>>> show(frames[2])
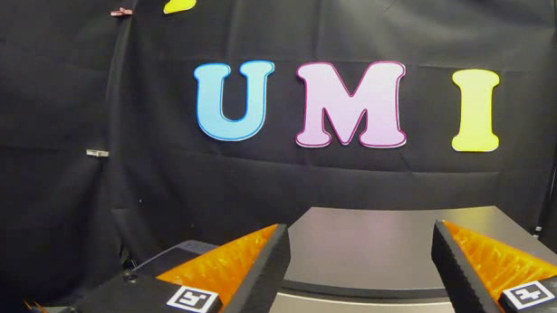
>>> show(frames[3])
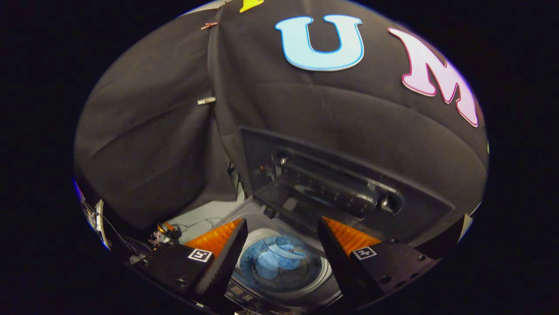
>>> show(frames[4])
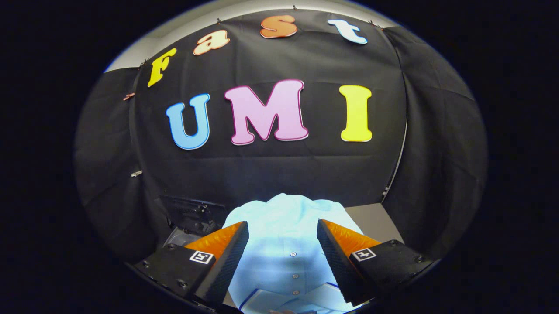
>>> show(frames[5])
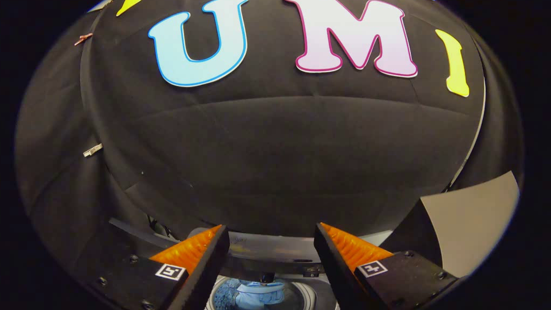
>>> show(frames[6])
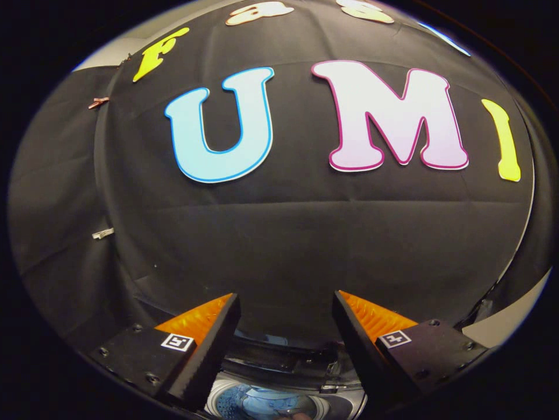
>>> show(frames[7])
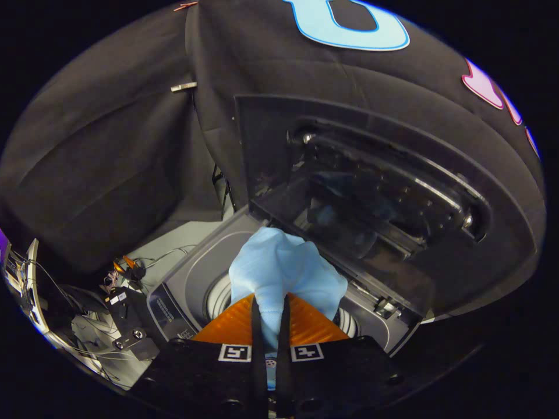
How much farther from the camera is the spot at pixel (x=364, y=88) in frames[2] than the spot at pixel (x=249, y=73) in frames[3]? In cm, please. 34.1 cm
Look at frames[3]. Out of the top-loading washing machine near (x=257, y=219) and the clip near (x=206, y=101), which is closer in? the top-loading washing machine
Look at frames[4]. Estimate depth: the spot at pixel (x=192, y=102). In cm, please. 56.4 cm
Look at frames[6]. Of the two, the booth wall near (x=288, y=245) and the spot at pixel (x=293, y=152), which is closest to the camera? the spot at pixel (x=293, y=152)
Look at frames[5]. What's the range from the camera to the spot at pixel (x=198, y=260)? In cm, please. 8.1 cm
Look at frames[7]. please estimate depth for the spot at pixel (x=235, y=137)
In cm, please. 76.9 cm
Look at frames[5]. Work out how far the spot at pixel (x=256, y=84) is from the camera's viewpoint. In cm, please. 40.4 cm
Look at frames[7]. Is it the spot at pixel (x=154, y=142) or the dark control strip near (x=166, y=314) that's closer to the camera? the dark control strip near (x=166, y=314)
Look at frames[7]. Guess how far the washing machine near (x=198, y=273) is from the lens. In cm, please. 26.9 cm
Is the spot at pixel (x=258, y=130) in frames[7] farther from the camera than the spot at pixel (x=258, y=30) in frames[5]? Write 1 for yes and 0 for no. 0
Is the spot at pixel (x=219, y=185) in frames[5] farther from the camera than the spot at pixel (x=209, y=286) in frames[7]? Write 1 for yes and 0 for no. 1
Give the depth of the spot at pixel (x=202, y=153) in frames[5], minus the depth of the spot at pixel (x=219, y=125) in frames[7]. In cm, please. -20.0 cm
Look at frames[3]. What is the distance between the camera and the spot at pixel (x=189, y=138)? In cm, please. 72.0 cm
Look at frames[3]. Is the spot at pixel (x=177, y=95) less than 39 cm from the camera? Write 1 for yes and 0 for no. 0
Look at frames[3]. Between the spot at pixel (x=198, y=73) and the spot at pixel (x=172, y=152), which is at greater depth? the spot at pixel (x=172, y=152)
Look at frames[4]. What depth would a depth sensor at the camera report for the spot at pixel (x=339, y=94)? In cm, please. 50.2 cm
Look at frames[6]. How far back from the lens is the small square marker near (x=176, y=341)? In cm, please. 5.8 cm
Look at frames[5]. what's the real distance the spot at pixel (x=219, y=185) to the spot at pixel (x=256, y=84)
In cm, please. 40.9 cm
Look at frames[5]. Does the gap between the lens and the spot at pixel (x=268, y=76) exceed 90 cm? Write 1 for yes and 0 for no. 0
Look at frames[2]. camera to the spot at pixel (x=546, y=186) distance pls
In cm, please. 66.8 cm
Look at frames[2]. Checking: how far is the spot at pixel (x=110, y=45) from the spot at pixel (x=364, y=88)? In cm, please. 118.8 cm
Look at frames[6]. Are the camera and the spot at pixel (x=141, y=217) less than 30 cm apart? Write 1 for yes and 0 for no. 0
